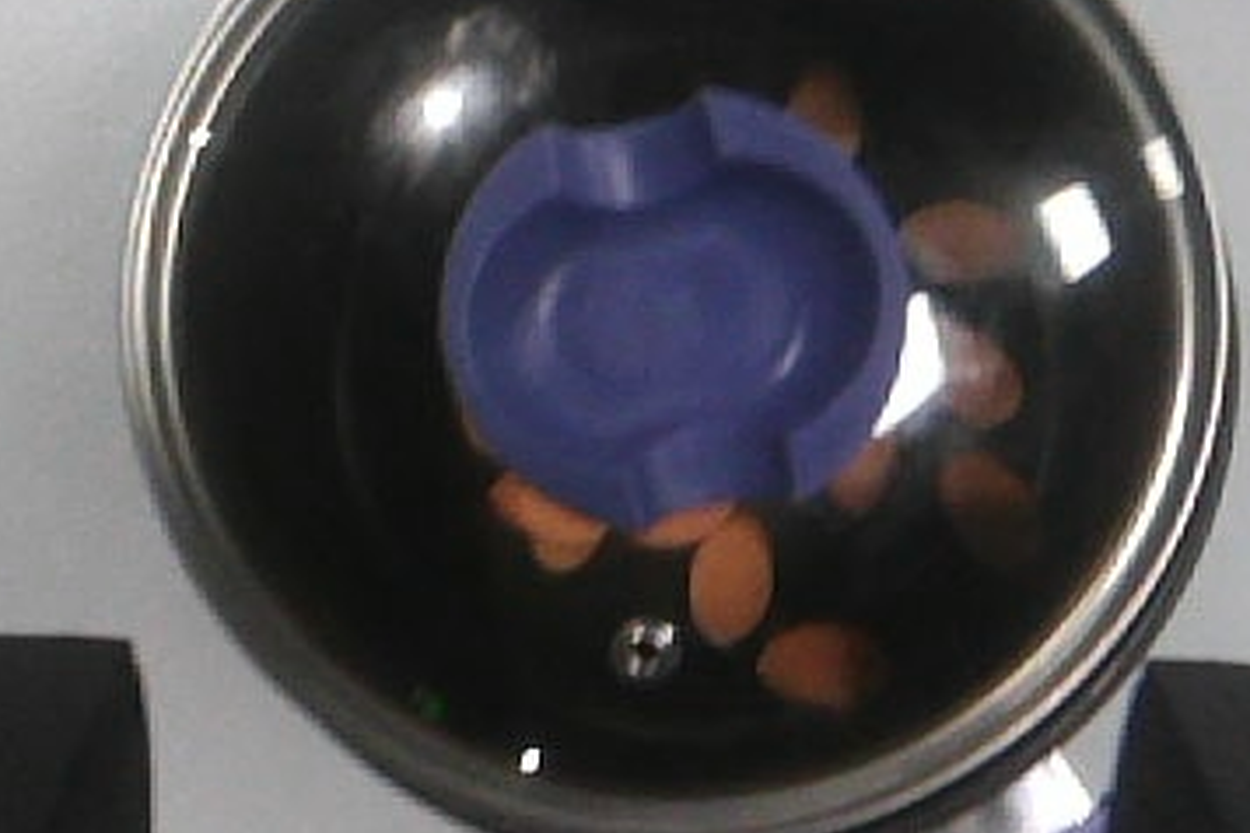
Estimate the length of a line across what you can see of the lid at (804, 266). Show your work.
True size ≈ 16.9 cm
Endpoints: (198, 569), (1157, 91)
Size in the image = √((1157 - 198)² + (569 - 91)²) = 1072 px
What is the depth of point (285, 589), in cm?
27.6
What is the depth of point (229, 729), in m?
0.365
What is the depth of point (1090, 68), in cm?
26.7
